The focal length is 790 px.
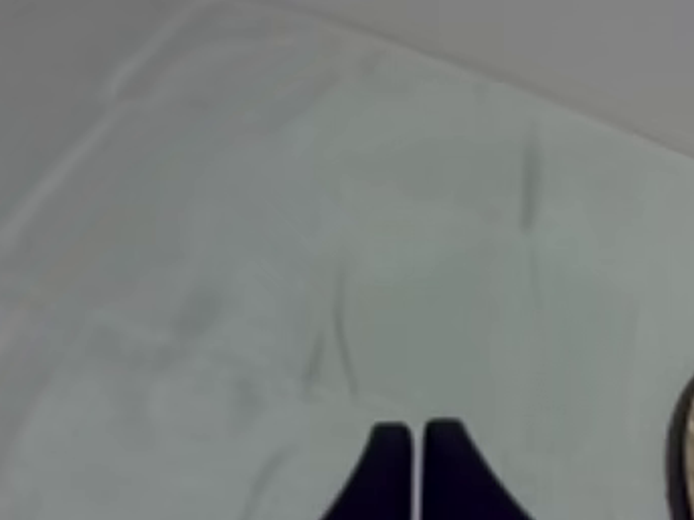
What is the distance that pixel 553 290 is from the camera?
46.0cm

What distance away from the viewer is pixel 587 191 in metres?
0.55

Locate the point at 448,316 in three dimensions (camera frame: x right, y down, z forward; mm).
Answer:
(55, 31, 424)

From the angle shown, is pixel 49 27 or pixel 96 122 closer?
pixel 96 122

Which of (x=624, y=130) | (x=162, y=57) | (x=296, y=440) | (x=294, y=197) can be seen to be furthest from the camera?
(x=624, y=130)

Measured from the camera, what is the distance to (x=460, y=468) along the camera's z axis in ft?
0.34

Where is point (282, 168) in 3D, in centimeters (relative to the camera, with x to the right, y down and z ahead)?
(-4.1, -5.8, 49.4)

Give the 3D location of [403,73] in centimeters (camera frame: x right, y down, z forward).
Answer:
(4.5, -15.2, 62.5)

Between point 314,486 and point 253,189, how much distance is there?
0.685 feet

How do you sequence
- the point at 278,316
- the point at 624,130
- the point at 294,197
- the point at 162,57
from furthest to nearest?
the point at 624,130
the point at 162,57
the point at 294,197
the point at 278,316

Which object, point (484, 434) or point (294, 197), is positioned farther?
point (294, 197)

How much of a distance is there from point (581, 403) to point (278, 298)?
0.17m

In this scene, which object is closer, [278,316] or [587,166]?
[278,316]

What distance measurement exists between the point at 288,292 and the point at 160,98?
19.8cm

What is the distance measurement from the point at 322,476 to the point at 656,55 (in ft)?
1.55

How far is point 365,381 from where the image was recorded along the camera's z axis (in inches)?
14.80

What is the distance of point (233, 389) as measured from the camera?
0.36 m

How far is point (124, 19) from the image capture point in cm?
60.2

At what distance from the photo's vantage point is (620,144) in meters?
0.62

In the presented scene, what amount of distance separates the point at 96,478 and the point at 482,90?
457mm

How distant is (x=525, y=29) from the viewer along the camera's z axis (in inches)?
24.83

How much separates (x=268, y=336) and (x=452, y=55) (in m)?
0.37

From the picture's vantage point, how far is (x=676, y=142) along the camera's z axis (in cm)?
64.3
